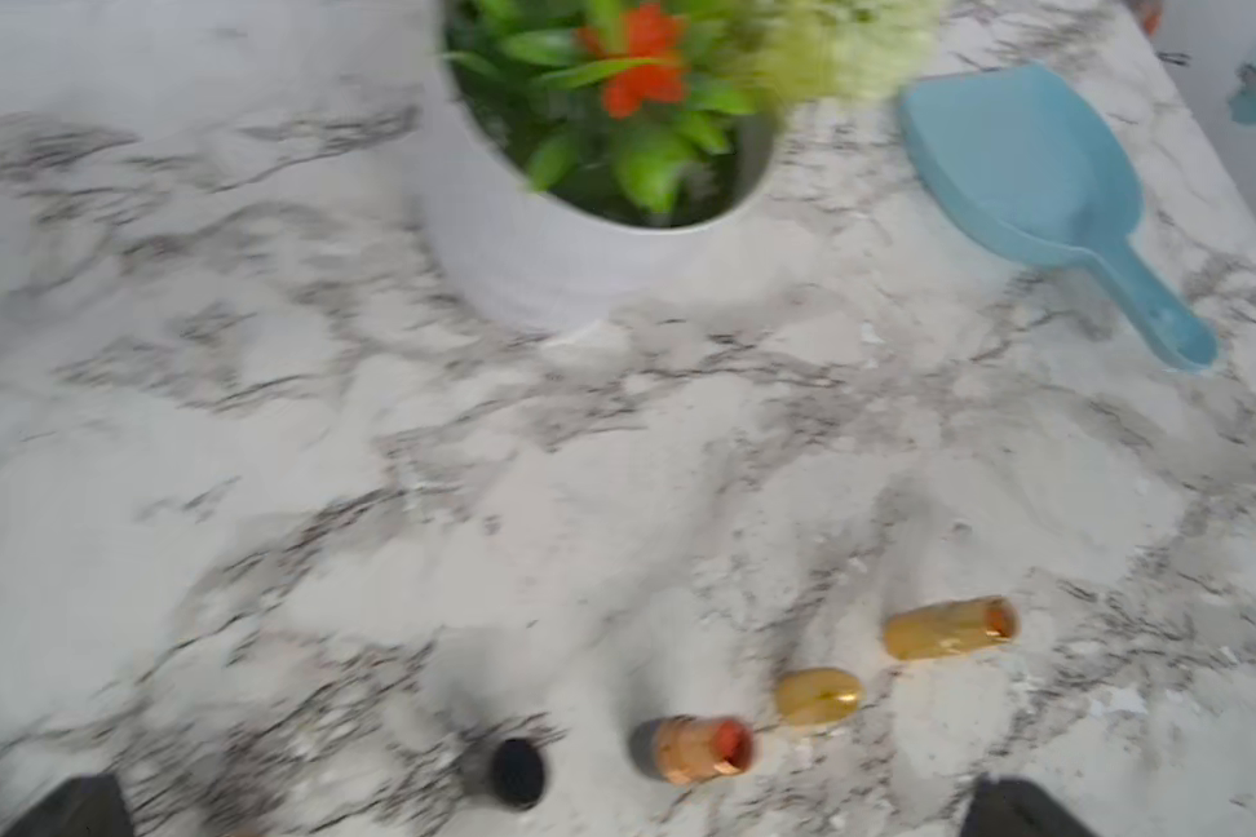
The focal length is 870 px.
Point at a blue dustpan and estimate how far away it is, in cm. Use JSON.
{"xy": [1021, 159], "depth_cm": 50.5}
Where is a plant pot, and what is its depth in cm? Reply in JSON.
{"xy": [539, 261], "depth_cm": 29.5}
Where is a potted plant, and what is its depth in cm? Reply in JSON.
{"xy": [642, 40], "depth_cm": 22.6}
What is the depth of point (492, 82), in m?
0.26
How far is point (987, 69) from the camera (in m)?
0.55
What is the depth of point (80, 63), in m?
0.36
